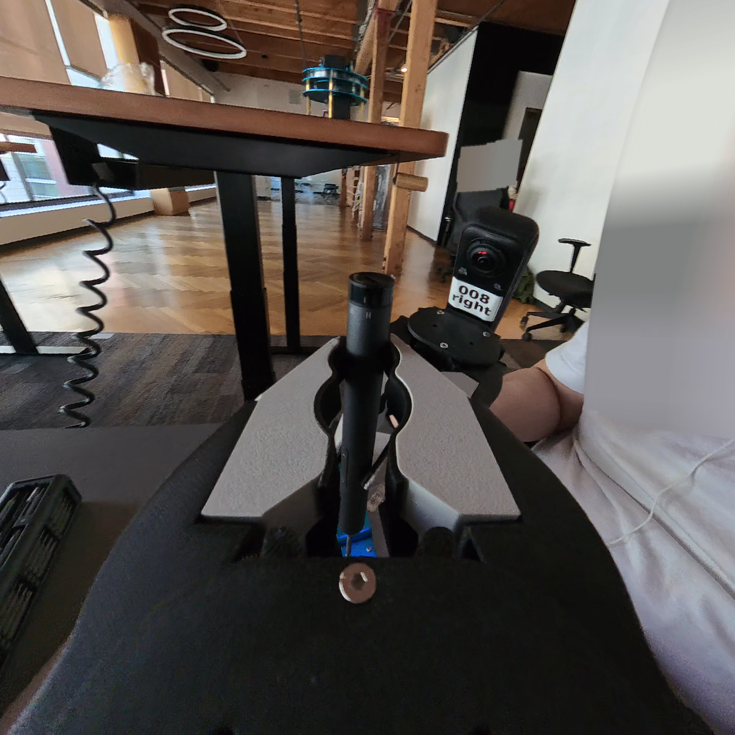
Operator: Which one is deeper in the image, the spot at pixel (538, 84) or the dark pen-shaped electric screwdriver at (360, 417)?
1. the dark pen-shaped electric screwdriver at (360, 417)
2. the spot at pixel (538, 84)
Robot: 2.
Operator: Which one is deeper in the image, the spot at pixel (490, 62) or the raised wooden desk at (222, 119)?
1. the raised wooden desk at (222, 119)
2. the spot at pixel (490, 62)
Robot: 2.
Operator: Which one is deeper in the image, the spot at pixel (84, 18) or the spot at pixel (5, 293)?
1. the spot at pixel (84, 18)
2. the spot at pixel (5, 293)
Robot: 1.
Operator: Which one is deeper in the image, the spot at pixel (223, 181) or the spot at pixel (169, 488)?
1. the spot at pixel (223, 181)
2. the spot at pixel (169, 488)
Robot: 1.
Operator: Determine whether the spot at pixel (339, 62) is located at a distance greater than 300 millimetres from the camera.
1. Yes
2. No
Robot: 1.
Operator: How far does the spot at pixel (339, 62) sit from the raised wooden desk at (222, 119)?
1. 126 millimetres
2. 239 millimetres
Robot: 2.
